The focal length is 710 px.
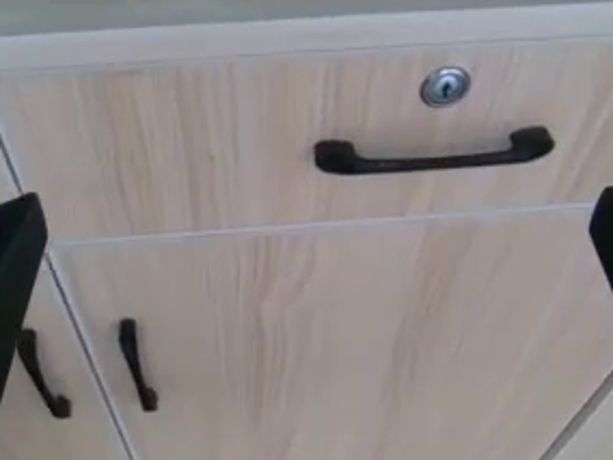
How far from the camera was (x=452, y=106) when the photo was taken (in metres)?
0.393

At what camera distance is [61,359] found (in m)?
0.564

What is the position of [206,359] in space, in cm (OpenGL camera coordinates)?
(-8.6, -11.3, -60.3)

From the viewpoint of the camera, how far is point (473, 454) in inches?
34.12

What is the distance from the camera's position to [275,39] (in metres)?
0.338

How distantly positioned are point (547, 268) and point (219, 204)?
27.6 cm

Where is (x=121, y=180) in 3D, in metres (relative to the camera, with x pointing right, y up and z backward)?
(-0.105, 0.028, -0.399)

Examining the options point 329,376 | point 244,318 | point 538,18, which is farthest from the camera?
point 329,376

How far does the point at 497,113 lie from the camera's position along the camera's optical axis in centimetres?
40.3

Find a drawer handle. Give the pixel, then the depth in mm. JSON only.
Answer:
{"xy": [434, 163], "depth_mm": 407}

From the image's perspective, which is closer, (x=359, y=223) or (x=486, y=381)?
(x=359, y=223)

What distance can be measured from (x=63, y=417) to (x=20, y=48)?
43.6 cm

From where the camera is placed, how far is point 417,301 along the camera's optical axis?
0.574 m

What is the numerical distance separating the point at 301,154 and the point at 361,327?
0.762 feet

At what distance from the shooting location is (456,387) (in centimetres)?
71.4

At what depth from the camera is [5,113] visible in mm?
346

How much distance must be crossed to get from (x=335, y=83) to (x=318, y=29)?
3.5cm

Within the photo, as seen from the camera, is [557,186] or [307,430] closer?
[557,186]
